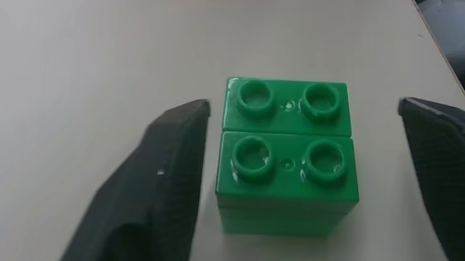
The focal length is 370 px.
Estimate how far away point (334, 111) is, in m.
0.098
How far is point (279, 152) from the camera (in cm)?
9.3
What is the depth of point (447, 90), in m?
0.144
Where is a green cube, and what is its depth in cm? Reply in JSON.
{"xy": [286, 182], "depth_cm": 8.9}
